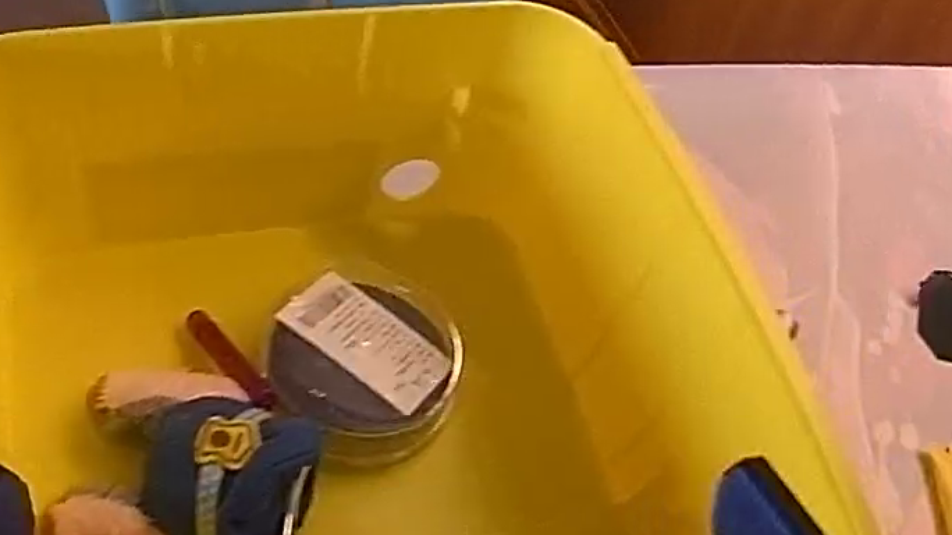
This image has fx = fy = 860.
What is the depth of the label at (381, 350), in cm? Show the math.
Actual size ≈ 6.1 cm
Endpoints: (304, 291), (435, 392)
Size in the image = √((435 − 304)² + (392 − 291)²) = 165 px
Distance from the camera = focal length × actual size / size in the image = 860 × 6.1 / 165 = 31.8 cm
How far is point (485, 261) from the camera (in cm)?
36.5
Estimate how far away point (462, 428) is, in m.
0.314
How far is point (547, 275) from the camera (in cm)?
34.6
